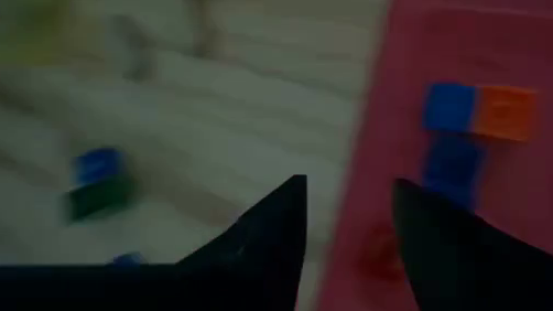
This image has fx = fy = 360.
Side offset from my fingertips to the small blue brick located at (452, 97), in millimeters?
That's 78 millimeters right.
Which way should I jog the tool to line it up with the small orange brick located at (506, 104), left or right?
Right, no doubt.
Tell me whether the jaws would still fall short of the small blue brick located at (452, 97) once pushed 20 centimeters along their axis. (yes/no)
No
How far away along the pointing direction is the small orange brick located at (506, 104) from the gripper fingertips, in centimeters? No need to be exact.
12 centimeters along the approach axis.
